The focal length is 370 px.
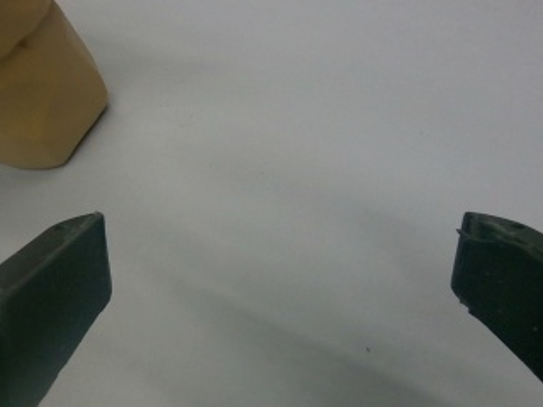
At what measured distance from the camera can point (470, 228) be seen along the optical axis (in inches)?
3.39

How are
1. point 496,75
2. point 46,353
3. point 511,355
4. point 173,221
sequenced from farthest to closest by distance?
point 496,75 > point 173,221 > point 511,355 > point 46,353

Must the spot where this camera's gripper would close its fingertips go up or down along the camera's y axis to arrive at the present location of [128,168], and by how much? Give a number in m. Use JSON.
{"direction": "up", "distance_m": 0.023}

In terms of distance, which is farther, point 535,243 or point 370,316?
point 370,316

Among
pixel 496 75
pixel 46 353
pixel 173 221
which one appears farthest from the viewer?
pixel 496 75

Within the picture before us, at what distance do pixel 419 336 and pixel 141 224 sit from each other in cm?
11.3

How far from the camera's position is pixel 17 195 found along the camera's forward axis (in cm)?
16.5

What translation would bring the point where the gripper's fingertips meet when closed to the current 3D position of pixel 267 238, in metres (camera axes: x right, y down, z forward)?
(-0.003, 0.008, 0.034)

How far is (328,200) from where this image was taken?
0.153 meters

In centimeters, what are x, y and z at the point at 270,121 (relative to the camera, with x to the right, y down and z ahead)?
(-0.1, -3.9, 17.5)

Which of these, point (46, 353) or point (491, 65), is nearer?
point (46, 353)

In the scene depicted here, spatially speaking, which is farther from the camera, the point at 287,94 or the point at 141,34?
the point at 141,34

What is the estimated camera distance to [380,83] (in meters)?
0.182

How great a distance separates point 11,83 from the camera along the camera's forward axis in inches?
5.16

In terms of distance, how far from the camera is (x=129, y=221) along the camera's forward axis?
154 millimetres

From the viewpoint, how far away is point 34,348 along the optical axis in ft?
0.197

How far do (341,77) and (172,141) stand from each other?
0.090 meters

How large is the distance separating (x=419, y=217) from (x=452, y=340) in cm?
4.5

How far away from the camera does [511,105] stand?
170 millimetres

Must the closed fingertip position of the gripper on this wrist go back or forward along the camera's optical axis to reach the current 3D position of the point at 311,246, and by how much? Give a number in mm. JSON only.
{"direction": "forward", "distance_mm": 31}

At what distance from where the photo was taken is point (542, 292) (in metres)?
0.072

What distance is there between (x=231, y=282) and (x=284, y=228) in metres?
0.030

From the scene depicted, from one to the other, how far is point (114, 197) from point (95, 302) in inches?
3.58

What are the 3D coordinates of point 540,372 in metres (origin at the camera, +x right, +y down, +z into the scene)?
(0.051, 0.032, 0.074)

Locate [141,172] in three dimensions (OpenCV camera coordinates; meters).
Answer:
(-0.060, -0.014, 0.166)

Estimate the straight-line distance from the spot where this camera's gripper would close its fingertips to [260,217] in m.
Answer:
0.039

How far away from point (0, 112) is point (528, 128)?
217 millimetres
